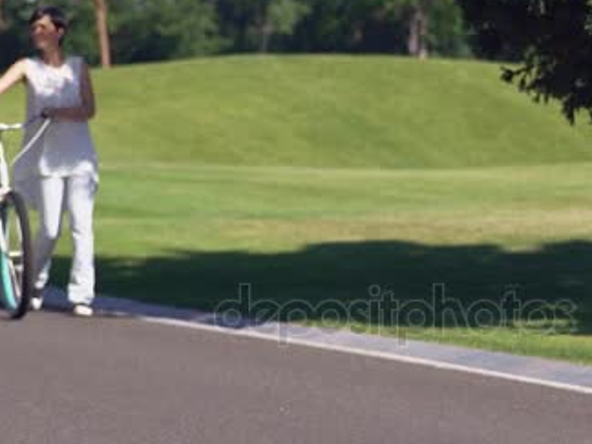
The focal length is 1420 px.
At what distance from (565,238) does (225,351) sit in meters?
13.7

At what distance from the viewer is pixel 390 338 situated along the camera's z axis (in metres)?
9.92

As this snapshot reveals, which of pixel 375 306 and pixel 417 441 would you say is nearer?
pixel 417 441

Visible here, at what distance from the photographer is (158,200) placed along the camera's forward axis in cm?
2879

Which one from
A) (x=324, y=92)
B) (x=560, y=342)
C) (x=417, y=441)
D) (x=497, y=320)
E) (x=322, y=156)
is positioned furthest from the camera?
(x=324, y=92)

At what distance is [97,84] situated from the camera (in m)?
71.0

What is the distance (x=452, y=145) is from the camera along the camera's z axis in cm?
6316

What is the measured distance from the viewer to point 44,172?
36.0 feet

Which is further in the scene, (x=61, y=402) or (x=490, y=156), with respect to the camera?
(x=490, y=156)

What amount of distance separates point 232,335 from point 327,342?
77 centimetres

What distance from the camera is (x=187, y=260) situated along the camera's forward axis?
18117 millimetres

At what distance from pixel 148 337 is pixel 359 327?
1.68 m

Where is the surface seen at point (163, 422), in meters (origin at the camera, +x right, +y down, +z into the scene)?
(-0.65, 0.99, 7.07)

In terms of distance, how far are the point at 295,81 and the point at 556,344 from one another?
6369 centimetres

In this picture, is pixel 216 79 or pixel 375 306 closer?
pixel 375 306

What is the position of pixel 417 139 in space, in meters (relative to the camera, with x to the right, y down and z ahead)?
(5.46, -3.70, 63.60)

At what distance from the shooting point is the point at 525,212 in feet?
90.3

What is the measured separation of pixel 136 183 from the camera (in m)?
31.9

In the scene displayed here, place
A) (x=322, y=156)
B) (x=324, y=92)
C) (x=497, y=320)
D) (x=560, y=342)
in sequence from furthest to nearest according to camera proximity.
(x=324, y=92), (x=322, y=156), (x=497, y=320), (x=560, y=342)

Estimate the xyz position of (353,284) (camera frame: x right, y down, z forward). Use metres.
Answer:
(0.64, 0.69, 15.84)

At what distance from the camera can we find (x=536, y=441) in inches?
262

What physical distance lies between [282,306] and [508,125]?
179 ft

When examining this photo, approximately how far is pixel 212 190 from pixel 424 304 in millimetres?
17395
